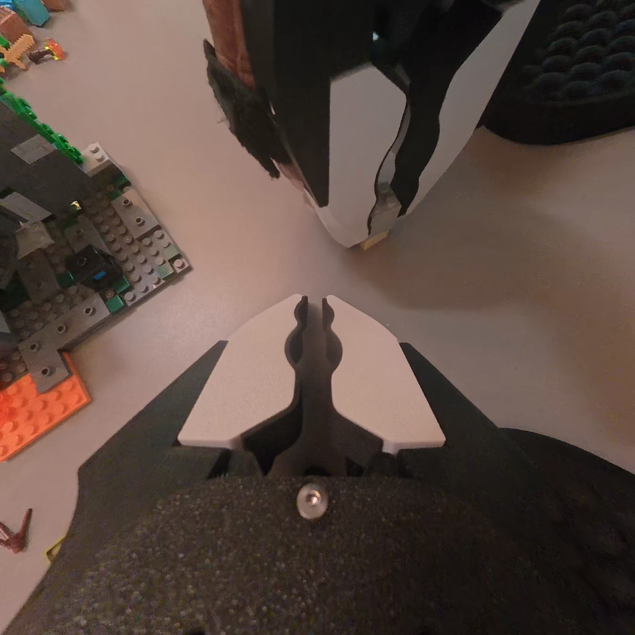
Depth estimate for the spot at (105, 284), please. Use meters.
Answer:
0.150 m, roughly.
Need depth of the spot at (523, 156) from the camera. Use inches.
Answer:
6.6 in.
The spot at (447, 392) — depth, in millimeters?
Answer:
Its depth is about 76 mm.
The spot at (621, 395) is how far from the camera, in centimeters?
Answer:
I'd say 13.0 cm.
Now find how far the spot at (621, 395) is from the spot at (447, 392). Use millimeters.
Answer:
The distance is about 125 mm.
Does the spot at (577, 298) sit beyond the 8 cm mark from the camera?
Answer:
Yes.
